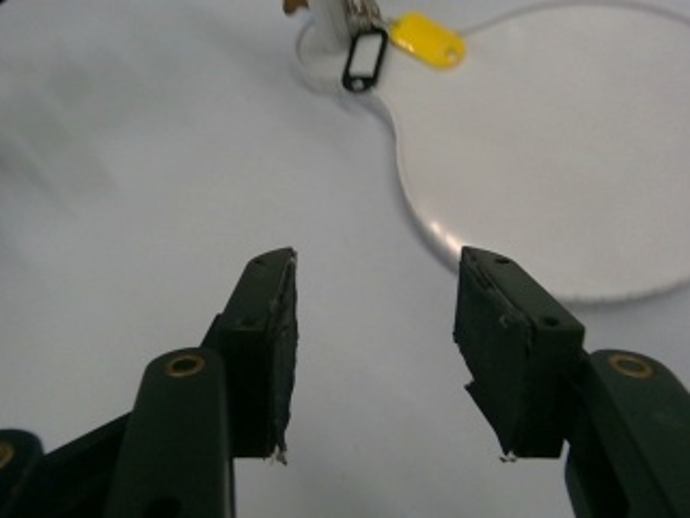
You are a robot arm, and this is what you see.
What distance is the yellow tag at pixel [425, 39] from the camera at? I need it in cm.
About 27.7 centimeters.

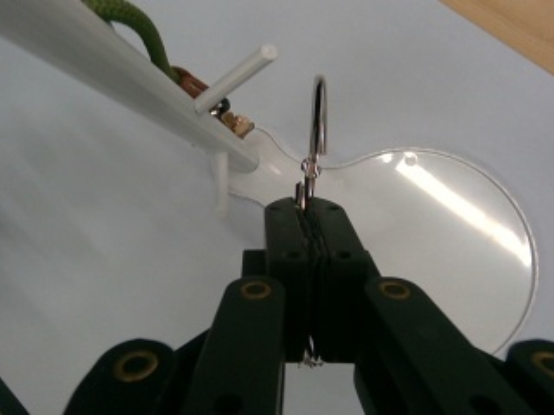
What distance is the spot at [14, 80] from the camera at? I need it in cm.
About 36.7 centimeters.

